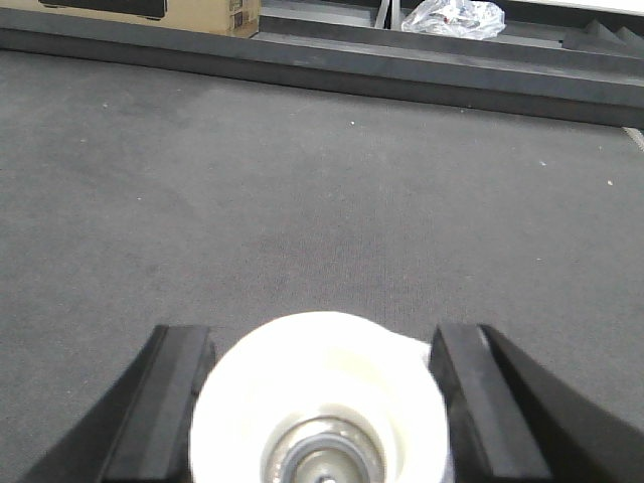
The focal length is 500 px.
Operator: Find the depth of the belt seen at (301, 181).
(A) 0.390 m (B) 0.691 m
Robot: B
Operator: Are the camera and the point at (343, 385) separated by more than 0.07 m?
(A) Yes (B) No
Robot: A
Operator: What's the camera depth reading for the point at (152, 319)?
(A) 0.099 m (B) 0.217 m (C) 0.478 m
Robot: C
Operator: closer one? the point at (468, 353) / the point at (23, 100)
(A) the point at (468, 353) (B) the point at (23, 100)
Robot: A
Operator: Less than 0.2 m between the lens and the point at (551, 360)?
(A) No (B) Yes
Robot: A
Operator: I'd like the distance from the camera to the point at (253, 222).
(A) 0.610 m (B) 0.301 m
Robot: A
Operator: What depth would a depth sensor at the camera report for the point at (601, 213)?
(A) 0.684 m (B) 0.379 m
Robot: A
